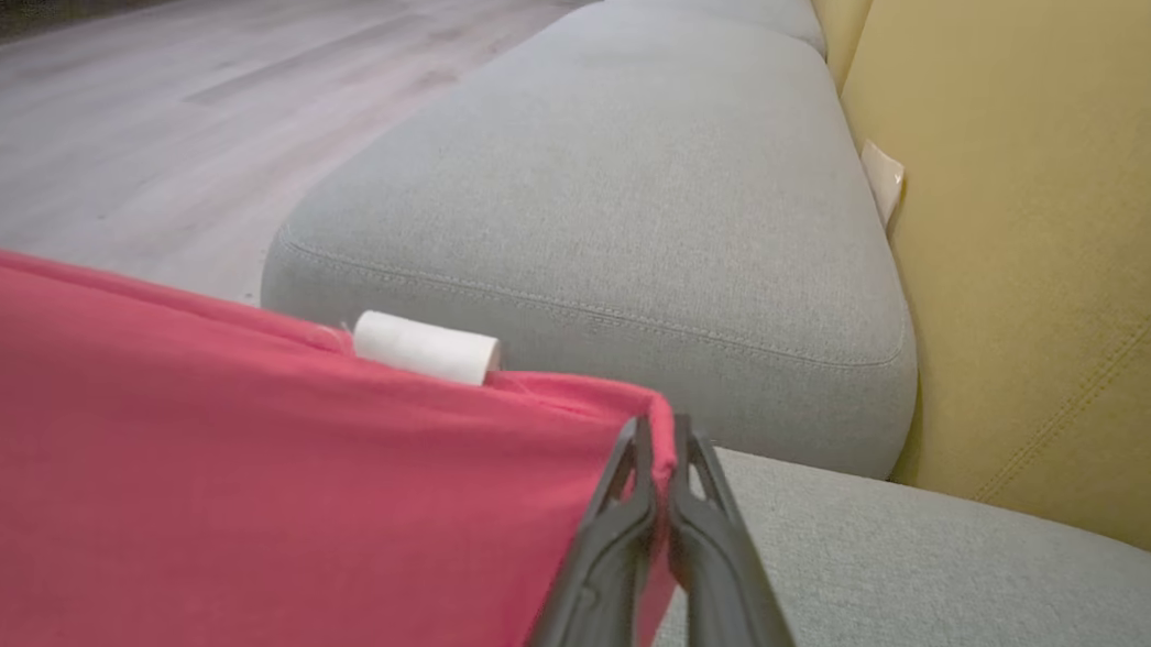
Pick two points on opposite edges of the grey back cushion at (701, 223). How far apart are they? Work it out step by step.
Actual size: about 50.9 cm
Edge pixels: (389, 131), (898, 282)
Size in pixels = sqrt((898 - 389)^2 + (282 - 131)^2) = 531 px
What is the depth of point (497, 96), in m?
0.62
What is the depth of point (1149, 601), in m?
0.27
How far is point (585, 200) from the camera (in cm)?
46.5
